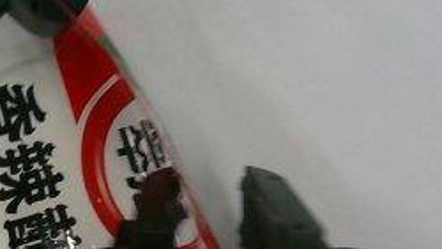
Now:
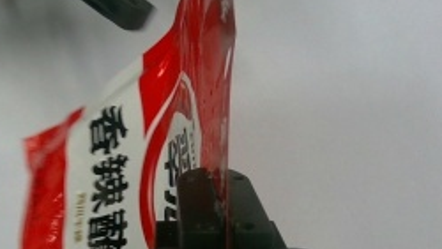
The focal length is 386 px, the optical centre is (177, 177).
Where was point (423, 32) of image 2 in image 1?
out of view
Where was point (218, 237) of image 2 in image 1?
on the gripper
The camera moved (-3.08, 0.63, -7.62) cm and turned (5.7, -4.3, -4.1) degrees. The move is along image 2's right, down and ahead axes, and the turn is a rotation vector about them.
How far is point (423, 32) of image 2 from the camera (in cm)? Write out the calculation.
Same point in image 1: out of view, so can't triangulate
Estimated depth ≈ 23.4 cm
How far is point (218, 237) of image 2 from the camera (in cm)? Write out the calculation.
Same point in image 1: it moves with the camera, so can't triangulate
Estimated depth ≈ 8.2 cm
